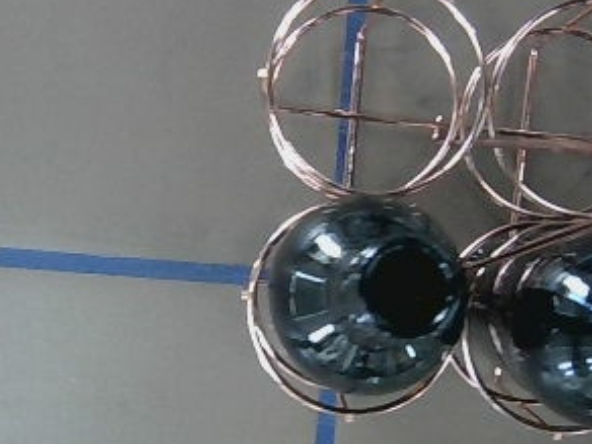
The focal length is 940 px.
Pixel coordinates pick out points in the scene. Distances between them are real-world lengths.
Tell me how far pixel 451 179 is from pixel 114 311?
0.609 ft

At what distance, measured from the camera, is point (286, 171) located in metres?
0.484

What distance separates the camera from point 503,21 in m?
0.482

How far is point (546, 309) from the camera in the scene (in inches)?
12.47

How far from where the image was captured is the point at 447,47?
0.482 m

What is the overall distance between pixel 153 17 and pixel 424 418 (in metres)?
0.247

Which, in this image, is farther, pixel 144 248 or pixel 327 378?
pixel 144 248

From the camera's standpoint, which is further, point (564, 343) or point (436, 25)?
point (436, 25)

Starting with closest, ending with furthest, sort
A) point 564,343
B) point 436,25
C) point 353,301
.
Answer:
1. point 353,301
2. point 564,343
3. point 436,25

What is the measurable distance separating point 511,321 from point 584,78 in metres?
0.193

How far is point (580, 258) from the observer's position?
317 millimetres

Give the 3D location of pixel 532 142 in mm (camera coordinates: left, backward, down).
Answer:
(-120, -480, -40)

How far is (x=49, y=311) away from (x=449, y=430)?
0.217m

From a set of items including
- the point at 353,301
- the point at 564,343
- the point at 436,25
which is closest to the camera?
the point at 353,301

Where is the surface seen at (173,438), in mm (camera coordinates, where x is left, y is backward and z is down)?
(64, -485, 114)

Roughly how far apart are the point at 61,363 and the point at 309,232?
0.712 feet

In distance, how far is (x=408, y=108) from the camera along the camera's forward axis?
483mm

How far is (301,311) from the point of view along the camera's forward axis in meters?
0.316

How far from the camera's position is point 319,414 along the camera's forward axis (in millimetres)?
485

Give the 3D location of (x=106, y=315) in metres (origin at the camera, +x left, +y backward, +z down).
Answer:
(0.098, -0.484, 0.048)

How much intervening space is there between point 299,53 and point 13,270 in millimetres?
182

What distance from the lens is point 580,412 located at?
12.57 inches

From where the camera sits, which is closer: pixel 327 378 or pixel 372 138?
pixel 327 378
